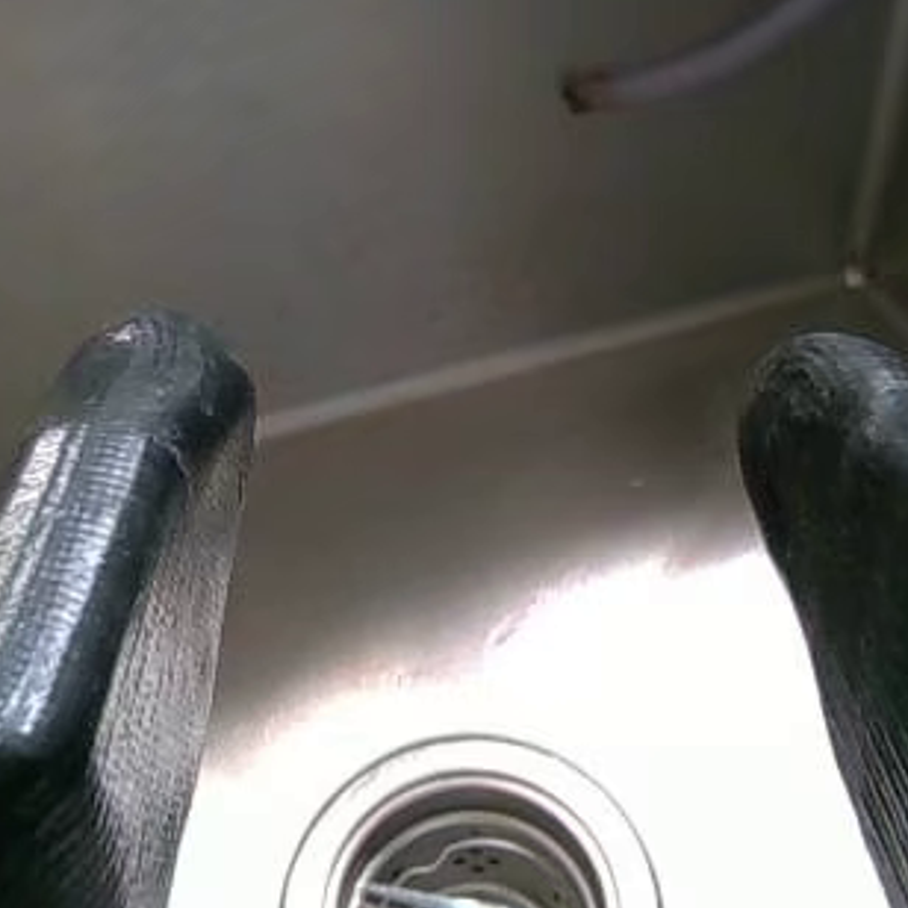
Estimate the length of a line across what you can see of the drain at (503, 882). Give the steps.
Actual size ≈ 10.3 cm
Edge pixels: (287, 882), (652, 882)
Size in the image = 652 − 287 = 365 px
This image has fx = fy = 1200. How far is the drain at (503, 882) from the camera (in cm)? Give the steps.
Distance = focal length × actual size / size in the image = 1200 × 10.3 / 365 = 33.9 cm
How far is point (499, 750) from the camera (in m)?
0.371
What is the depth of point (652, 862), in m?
0.343
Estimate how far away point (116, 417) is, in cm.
7.7
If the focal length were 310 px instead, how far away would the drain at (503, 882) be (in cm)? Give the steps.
Distance = focal length × actual size / size in the image = 310 × 10.3 / 365 = 8.7 cm
